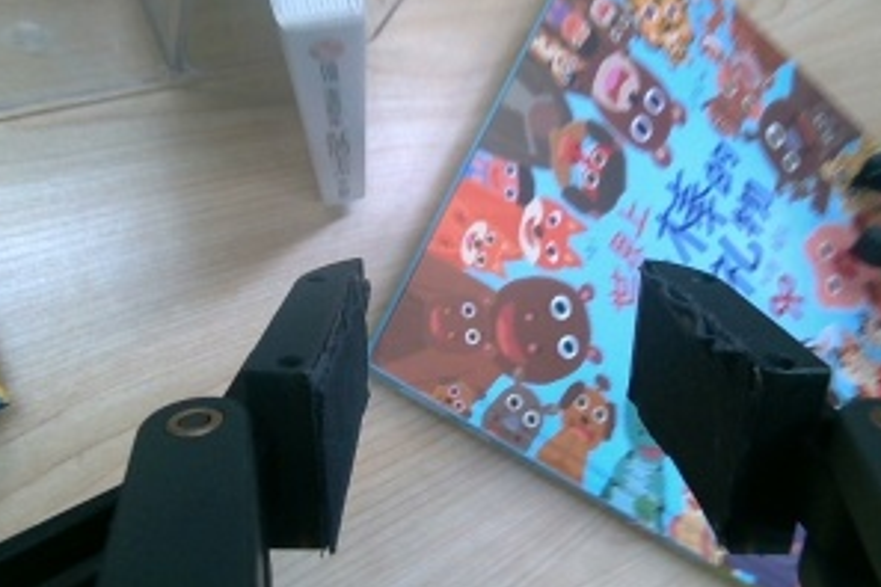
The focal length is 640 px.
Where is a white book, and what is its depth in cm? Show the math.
Pixel: (321, 66)
Edge pixels: (292, 79), (364, 61)
Size in the image = √((364 - 292)² + (79 - 61)²) = 74 px
True size ≈ 1.5 cm
Depth = focal length × true size / size in the image = 640 × 1.5 / 74 = 13.0 cm
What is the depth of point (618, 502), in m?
0.252
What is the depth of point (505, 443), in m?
0.235
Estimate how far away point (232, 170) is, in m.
0.230
